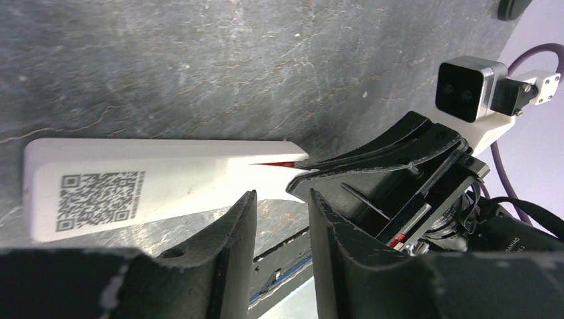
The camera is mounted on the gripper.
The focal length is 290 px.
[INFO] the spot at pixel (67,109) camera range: 10.7 centimetres
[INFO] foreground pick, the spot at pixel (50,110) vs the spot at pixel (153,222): The spot at pixel (50,110)
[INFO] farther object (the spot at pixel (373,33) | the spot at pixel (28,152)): The spot at pixel (373,33)
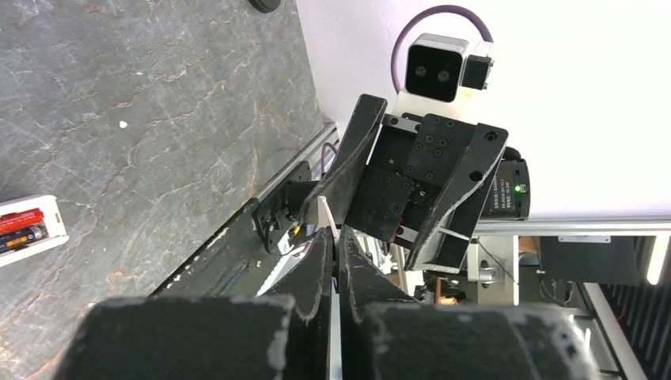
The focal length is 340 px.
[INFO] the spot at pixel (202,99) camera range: 39.9 centimetres
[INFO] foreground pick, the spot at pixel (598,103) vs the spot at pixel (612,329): The spot at pixel (598,103)
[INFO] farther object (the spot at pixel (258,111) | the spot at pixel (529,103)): The spot at pixel (529,103)
